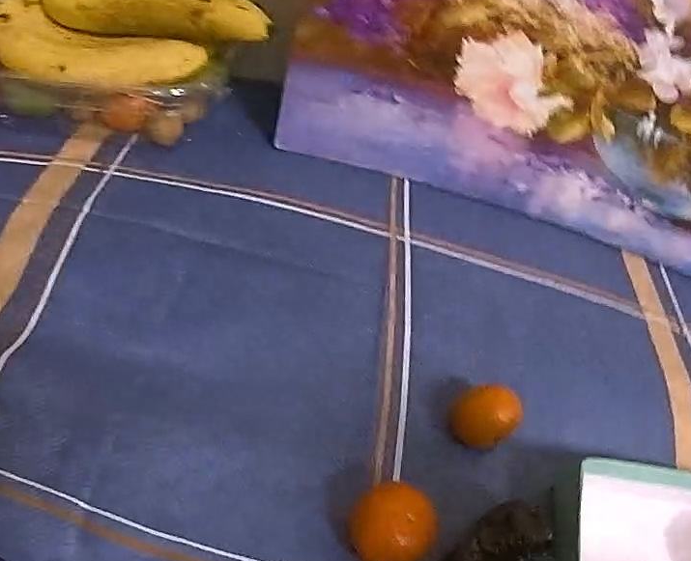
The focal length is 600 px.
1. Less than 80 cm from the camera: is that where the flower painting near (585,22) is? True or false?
True.
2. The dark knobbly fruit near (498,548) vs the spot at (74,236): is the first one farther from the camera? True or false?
False.
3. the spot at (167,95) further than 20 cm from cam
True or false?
True.
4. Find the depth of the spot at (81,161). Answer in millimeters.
I'd say 372 mm.
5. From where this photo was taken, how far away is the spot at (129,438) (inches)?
About 9.9 in from the camera.
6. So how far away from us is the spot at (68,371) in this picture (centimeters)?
That's 26.6 cm.
